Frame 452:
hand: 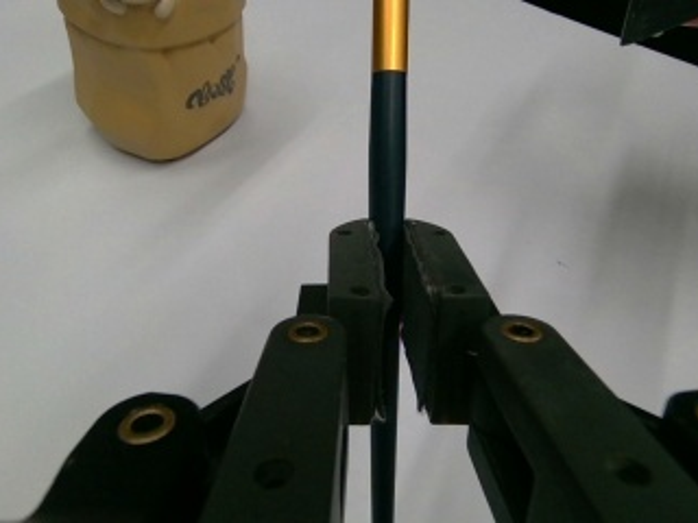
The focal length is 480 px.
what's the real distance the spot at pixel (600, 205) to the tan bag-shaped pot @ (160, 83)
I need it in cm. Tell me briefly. About 24.1 centimetres, straight-line.
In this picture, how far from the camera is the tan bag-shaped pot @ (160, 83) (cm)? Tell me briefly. Around 20.4 centimetres.
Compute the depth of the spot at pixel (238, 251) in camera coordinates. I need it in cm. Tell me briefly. Approximately 21.4 centimetres.
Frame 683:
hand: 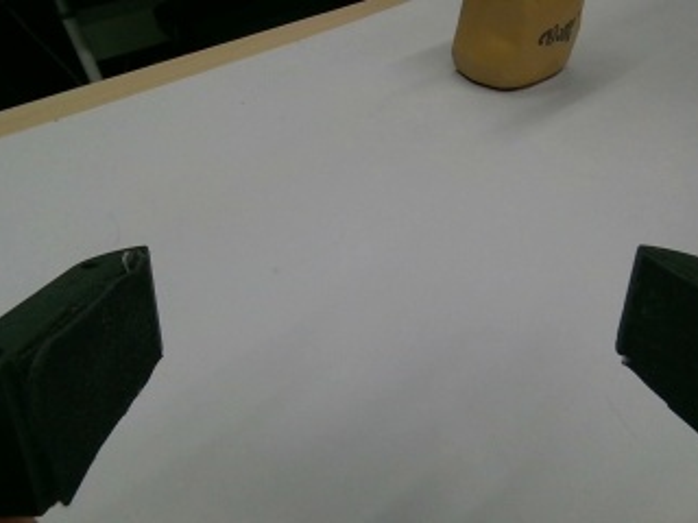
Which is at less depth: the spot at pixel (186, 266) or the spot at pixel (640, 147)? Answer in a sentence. The spot at pixel (186, 266) is closest.
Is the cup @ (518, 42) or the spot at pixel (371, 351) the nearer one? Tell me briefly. The spot at pixel (371, 351), it seems.
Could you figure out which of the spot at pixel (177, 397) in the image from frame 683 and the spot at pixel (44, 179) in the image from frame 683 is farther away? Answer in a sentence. The more distant is the spot at pixel (44, 179) in the image from frame 683.
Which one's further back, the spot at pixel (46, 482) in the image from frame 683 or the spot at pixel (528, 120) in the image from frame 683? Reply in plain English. Farther: the spot at pixel (528, 120) in the image from frame 683
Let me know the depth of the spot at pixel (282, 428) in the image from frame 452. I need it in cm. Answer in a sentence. It's about 5.6 centimetres away.
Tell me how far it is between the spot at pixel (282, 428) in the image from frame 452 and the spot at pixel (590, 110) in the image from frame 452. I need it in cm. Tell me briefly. Around 35.1 centimetres.
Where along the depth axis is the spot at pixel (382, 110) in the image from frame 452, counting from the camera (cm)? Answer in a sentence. I'd say 9.6 centimetres.
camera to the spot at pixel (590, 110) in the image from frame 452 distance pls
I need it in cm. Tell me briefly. Close to 33.1 centimetres.
